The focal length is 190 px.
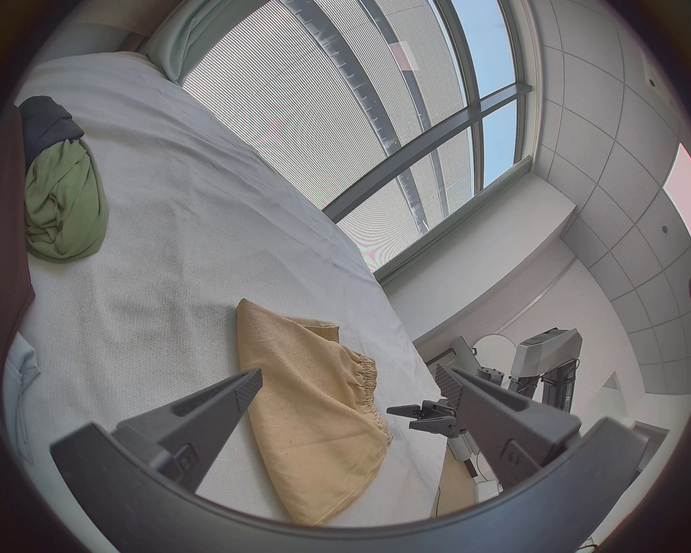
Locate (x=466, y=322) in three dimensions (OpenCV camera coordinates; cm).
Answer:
(159.8, 60.3, 216.7)

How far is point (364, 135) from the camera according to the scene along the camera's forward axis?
43.39 inches

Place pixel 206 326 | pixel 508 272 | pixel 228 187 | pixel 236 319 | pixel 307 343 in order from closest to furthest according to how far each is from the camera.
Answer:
pixel 206 326 < pixel 236 319 < pixel 307 343 < pixel 228 187 < pixel 508 272

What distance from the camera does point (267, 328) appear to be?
19.8cm

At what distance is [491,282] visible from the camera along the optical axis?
1649mm

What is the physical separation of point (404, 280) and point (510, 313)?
5.211 feet

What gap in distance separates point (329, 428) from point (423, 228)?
214.8cm

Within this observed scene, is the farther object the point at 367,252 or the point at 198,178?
the point at 367,252

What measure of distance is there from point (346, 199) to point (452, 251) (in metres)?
1.353

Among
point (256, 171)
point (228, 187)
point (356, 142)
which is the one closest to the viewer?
point (228, 187)

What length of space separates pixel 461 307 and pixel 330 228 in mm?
1557

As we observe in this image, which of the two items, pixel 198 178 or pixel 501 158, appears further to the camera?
pixel 501 158

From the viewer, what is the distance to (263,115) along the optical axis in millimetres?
760

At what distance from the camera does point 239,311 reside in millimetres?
194

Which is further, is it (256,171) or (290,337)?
(256,171)

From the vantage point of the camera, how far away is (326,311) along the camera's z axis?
422 mm

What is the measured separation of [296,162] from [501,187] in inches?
91.98

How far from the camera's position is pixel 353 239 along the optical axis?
169.4 centimetres

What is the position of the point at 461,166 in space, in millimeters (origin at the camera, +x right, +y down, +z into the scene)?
(1176, -1115, 1530)

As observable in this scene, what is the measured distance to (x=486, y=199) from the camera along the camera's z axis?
177.6 centimetres

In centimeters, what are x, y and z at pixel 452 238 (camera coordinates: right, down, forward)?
(123.9, -44.4, 195.6)

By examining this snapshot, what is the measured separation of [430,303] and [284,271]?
1875 millimetres

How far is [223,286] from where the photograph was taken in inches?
8.61
